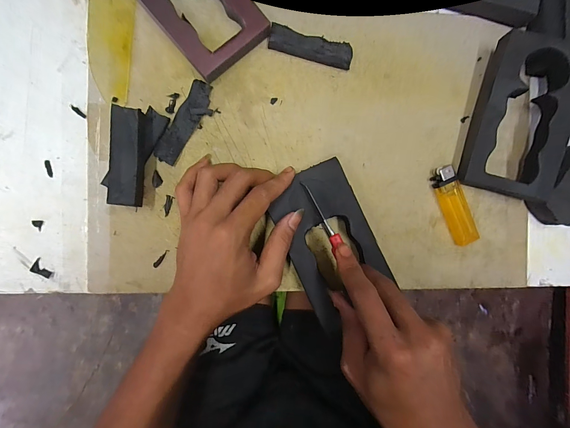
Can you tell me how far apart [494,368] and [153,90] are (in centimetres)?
140.3

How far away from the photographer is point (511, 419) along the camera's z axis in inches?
42.49

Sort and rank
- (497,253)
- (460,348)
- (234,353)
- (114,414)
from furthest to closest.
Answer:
1. (460,348)
2. (234,353)
3. (497,253)
4. (114,414)

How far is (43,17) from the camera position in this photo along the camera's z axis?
267mm

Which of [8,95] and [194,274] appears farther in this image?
[8,95]

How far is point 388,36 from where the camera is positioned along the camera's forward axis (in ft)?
0.965

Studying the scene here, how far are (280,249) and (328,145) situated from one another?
117 millimetres

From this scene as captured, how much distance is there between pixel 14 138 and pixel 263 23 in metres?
0.251

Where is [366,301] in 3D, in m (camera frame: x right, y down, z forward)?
(0.057, 0.061, 0.203)

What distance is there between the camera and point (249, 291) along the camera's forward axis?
230mm

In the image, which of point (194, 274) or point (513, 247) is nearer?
point (194, 274)

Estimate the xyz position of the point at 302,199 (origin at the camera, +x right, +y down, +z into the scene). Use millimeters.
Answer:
(16, -13, 265)

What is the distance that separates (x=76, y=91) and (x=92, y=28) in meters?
0.060

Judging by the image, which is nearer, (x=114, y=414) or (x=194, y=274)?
(x=194, y=274)

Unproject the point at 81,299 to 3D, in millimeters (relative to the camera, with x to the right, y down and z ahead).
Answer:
(-649, 272, 927)

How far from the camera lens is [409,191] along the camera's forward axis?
0.976 ft

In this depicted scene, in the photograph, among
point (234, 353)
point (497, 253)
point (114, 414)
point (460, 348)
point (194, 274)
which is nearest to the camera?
point (194, 274)

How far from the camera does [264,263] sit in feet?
0.772

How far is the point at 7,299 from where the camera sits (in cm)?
91.5

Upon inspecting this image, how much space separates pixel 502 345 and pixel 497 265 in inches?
42.35

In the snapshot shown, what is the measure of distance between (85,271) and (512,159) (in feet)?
1.454

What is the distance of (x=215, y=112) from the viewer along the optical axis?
0.278 m

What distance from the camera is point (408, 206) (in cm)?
29.8
